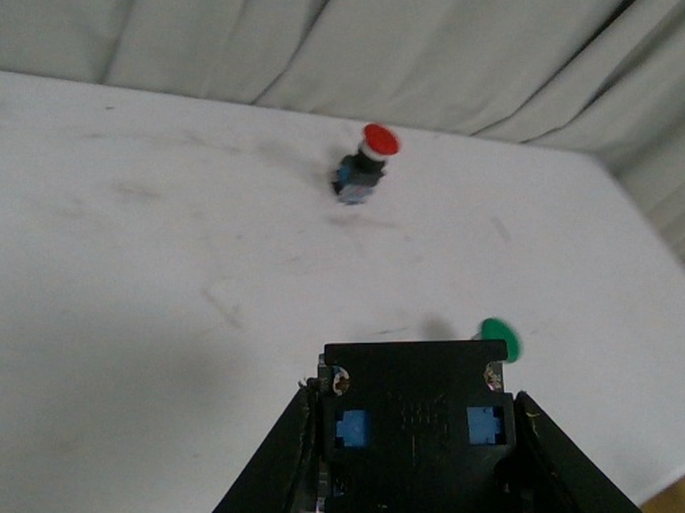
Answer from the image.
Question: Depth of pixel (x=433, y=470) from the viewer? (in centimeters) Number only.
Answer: 8.3

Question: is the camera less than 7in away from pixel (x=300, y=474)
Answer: yes

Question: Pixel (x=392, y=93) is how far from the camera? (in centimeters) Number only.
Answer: 59.6

